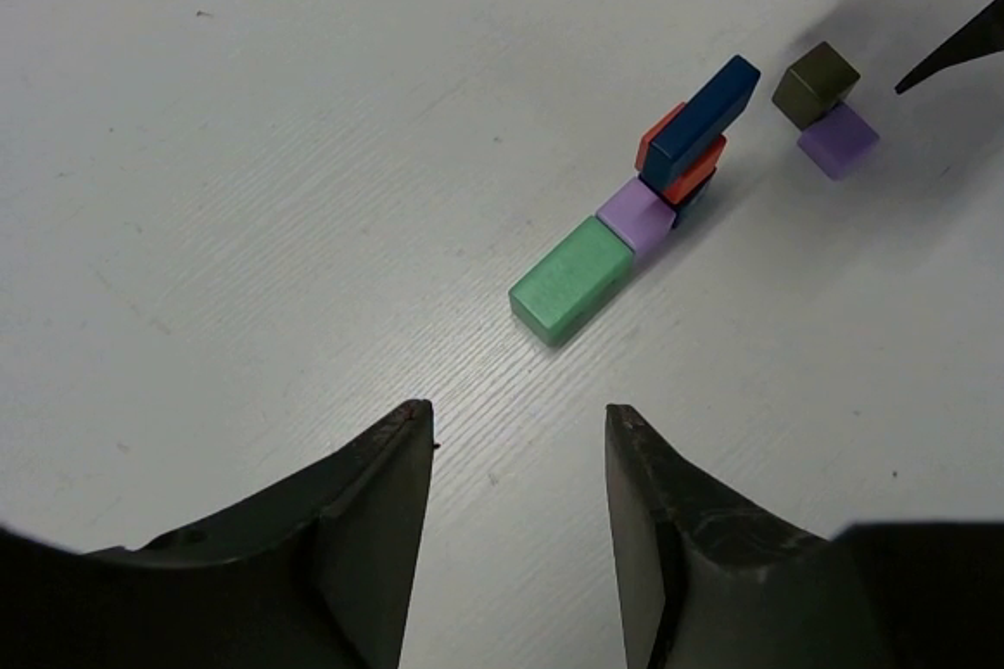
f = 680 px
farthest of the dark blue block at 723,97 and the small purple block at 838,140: small purple block
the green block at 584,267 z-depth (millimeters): 334
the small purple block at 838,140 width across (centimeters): 3
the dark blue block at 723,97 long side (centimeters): 7
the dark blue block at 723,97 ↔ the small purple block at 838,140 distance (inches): 4
